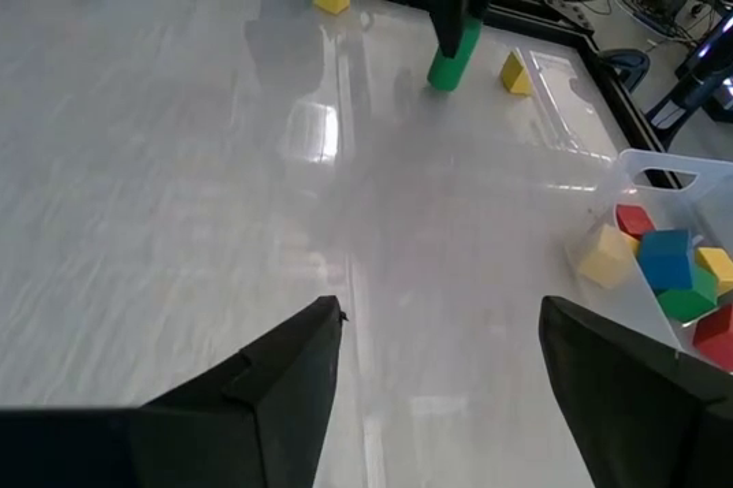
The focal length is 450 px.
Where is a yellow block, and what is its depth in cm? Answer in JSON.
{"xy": [514, 71], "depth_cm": 45.8}
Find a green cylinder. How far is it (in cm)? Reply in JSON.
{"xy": [451, 62], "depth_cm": 40.3}
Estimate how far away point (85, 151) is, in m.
0.281
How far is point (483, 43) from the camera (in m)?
0.518
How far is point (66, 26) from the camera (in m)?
0.340
